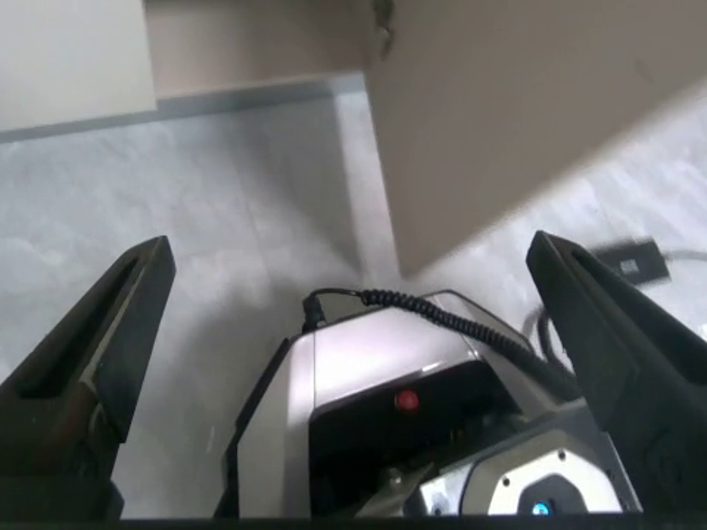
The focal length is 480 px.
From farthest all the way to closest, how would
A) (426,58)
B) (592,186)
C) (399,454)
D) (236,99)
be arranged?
(592,186)
(236,99)
(426,58)
(399,454)

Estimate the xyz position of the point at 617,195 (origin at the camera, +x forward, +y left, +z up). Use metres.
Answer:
(1.122, -0.592, 0.157)

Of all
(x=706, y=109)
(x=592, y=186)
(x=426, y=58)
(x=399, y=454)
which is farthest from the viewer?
(x=706, y=109)

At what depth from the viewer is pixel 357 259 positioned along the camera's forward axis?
34.58 inches

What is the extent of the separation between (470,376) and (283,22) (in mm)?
643

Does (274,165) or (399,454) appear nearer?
(399,454)

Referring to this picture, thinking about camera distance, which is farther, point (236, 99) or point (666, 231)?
point (666, 231)

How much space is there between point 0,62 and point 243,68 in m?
0.339

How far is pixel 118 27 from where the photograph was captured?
0.546m

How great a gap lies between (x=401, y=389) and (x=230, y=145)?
54.1cm

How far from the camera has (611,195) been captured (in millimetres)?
1116

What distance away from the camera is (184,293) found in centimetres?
75.9

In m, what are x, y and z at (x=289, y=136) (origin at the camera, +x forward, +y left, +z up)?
(0.905, 0.123, 0.244)

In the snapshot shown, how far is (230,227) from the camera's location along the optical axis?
2.686 feet

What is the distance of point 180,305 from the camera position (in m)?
0.749

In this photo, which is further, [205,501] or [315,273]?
[315,273]

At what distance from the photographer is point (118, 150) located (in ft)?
2.591

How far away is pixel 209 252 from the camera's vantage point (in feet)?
2.604

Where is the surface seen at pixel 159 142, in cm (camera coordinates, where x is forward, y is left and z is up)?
(81.8, 34.0, 21.6)

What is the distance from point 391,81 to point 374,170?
206 millimetres

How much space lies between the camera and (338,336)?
0.572m

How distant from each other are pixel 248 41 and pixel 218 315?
45.3 cm

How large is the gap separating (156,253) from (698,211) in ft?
4.418
